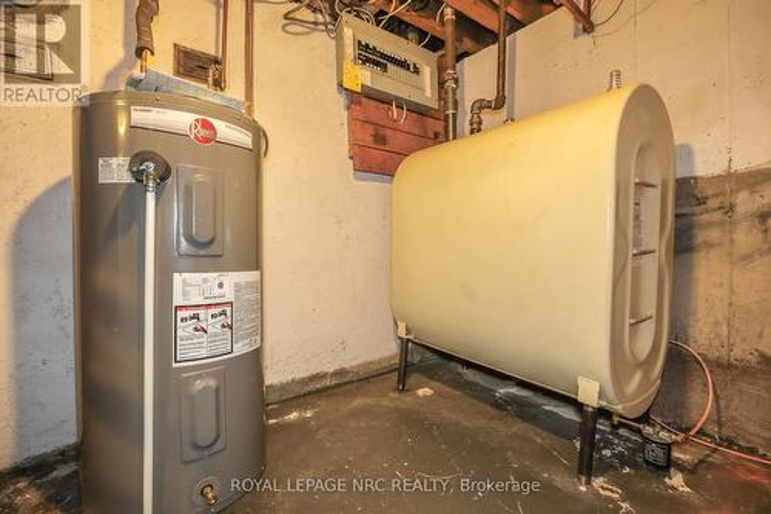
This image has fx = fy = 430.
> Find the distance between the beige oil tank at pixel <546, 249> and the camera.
About 52.7 inches
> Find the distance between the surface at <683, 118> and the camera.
About 64.5 inches
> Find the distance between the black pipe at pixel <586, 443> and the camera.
About 52.4 inches
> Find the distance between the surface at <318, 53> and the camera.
About 78.9 inches
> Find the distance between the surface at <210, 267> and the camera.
About 45.4 inches
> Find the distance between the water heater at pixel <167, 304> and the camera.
About 43.1 inches
